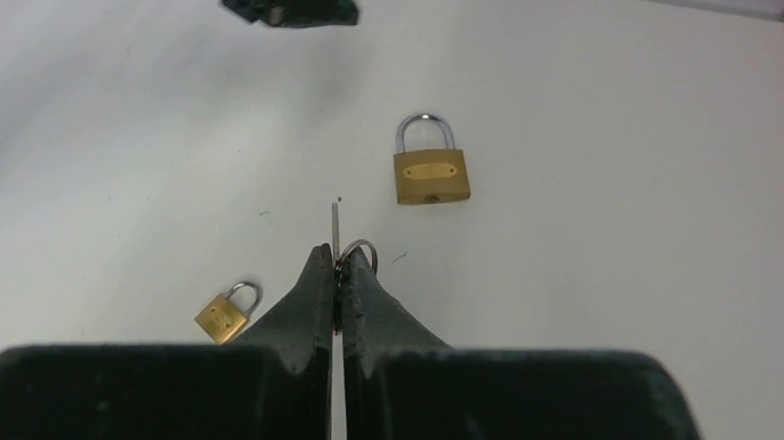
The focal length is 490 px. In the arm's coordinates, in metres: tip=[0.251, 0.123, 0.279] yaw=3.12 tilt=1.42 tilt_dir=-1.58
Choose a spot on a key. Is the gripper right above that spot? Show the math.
Key: pixel (336, 227)
Where the gripper would land: (382, 397)
Error right in the image ~ -0.037 m
Error up in the image ~ 0.149 m
Image right, in the arm's axes = (cos(yaw), sin(yaw)) = (cos(3.12), sin(3.12)) = (-1.000, 0.022)
Image up, in the arm's axes = (-sin(yaw), cos(yaw)) = (-0.022, -1.000)
Move = error right * image right + error up * image up = -0.037 * (-1.000, 0.022) + 0.149 * (-0.022, -1.000) = (0.034, -0.150) m
Target = tip + move = (0.251, 0.123) + (0.034, -0.150) = (0.285, -0.027) m
Length of the move = sqrt(0.034**2 + (-0.150)**2) = 0.154 m
Lined up (within 0.02 m)? 0.154 >= 0.02, so no
